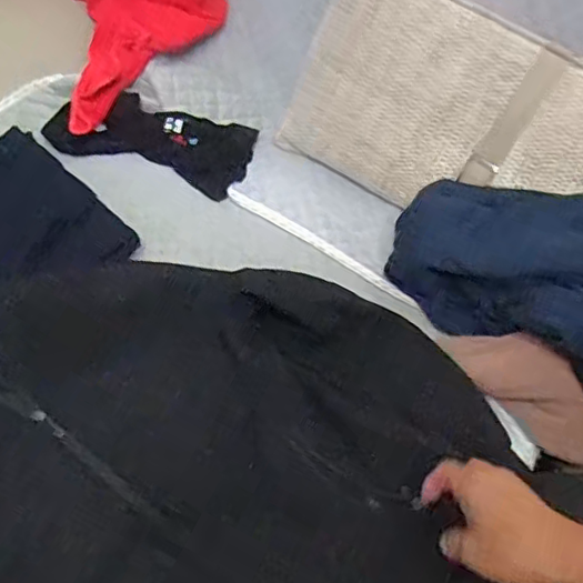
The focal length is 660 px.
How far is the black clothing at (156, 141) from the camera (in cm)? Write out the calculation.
Endpoints: (57, 111), (247, 168)
Actual span: about 29.4 cm
Span in pixels = sqrt((247 - 57)^2 + (168 - 111)^2) = 198 px
Depth = focal length * actual span / span in pixels = 660 * 29.4 / 198 = 98.0 cm
